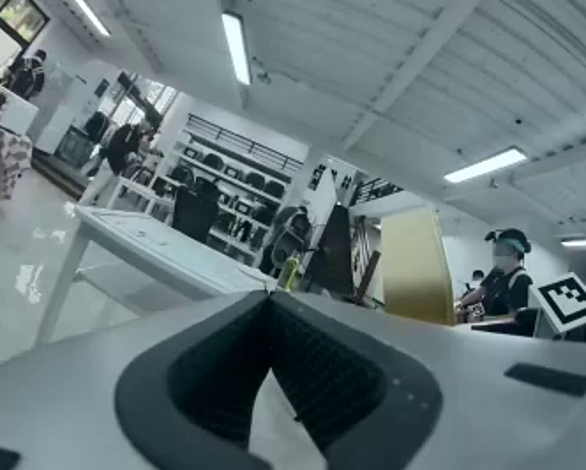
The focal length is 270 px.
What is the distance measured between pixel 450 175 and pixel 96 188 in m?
4.56

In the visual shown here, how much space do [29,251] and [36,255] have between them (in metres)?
0.06

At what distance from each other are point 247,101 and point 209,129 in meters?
0.88

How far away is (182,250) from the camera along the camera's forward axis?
99.0 centimetres

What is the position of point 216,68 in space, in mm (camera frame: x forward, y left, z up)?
(3451, 1184, 2551)

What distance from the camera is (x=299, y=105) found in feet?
12.31

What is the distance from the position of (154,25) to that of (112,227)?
151.21 inches

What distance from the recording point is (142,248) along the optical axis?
725 millimetres

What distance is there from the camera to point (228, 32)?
6.696 feet

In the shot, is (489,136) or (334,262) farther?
(334,262)

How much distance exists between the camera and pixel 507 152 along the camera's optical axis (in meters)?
2.13

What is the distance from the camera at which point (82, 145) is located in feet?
14.78

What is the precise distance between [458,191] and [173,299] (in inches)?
185.74

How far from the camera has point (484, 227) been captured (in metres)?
4.35

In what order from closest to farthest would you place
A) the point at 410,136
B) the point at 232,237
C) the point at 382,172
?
the point at 410,136, the point at 232,237, the point at 382,172

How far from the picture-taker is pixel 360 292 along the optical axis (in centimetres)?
631.6

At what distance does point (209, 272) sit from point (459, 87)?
9.026ft

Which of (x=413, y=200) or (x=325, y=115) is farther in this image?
(x=413, y=200)

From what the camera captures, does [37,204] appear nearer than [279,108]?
Yes

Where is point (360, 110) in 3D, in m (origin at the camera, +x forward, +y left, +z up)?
(3.243, -0.944, 1.617)

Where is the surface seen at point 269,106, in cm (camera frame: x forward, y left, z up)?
(419.9, 39.3, 219.3)

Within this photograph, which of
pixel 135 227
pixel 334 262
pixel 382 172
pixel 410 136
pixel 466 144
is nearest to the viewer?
pixel 135 227

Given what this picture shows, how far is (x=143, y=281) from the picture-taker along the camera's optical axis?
1.01 meters
